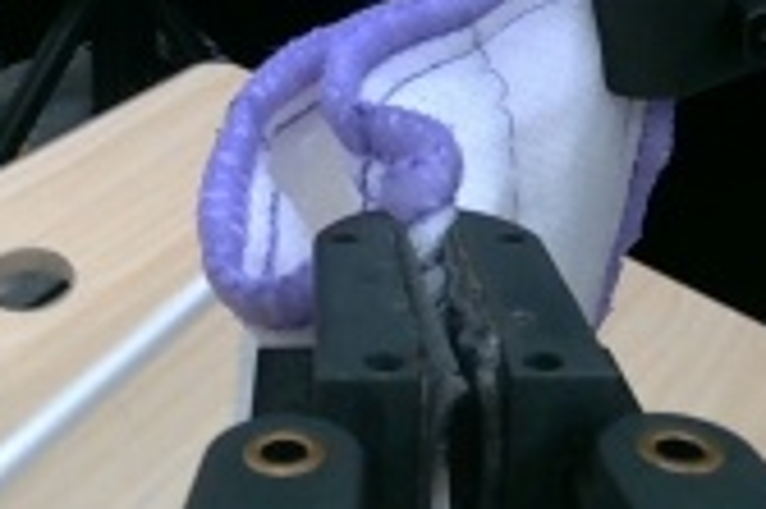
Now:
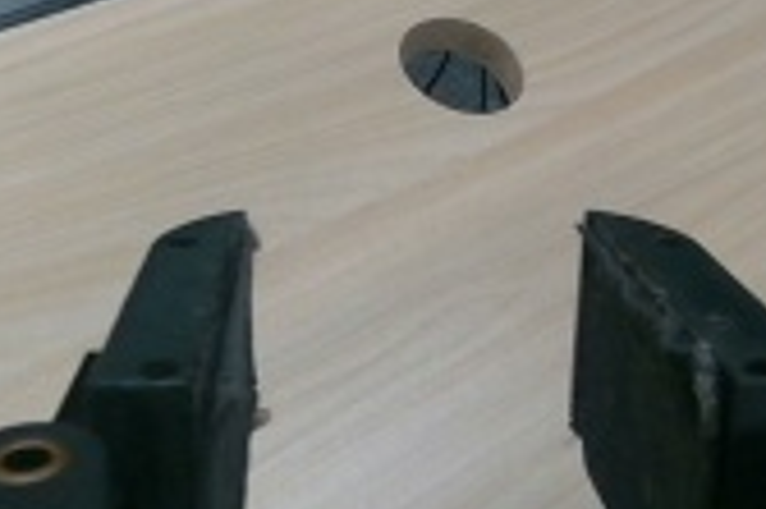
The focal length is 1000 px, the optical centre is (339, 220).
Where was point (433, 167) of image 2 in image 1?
[5, 354]
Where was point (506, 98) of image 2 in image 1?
[69, 292]
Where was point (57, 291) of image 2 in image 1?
out of view
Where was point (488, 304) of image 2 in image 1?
[48, 435]
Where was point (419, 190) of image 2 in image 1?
out of view
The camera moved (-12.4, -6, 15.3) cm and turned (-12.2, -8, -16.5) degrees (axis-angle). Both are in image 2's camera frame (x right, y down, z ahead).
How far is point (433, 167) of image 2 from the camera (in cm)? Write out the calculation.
Same point in image 1: (5, 354)
Lens distortion: small
Corrected for the turn = (5, 354) rotated by (12.2, 8, 16.5) degrees = (159, 64)
Shift in x = 159 − 433 = -274 px
Pixels from centre = 159 − 339 = -180 px
Depth = (focal length × move right − pixels from centre × move ahead) ÷ shift = (1000 × (-12.4) − (-180) × 15.3) ÷ (-274) = (-12400 − (-2754)) ÷ (-274) = -9646 ÷ (-274) = 35.2 cm
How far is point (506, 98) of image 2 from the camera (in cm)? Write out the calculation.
Same point in image 1: (69, 292)
Lens distortion: small
Corrected for the turn = (69, 292) rotated by (12.2, 8, 16.5) degrees = (231, 22)
Shift in x = 231 − 506 = -275 px
Pixels from centre = 231 − 339 = -108 px
Depth = (focal length × move right − pixels from centre × move ahead) ÷ shift = (1000 × (-12.4) − (-108) × 15.3) ÷ (-275) = (-12400 − (-1652.4)) ÷ (-275) = -10747.6 ÷ (-275) = 39.1 cm
